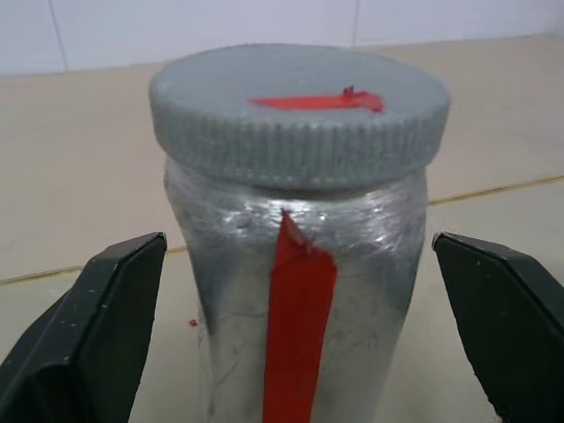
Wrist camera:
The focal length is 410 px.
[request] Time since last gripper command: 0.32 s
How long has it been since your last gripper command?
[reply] 0.32 seconds
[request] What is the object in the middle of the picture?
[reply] It is a silvery jar-like container with a ridged screw top.
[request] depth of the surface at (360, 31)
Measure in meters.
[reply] 0.60 meters
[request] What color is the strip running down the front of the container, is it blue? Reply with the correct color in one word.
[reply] Red
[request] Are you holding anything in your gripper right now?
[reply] No, your gripper's fingers are open on either side of the container, with nothing clearly gripped.
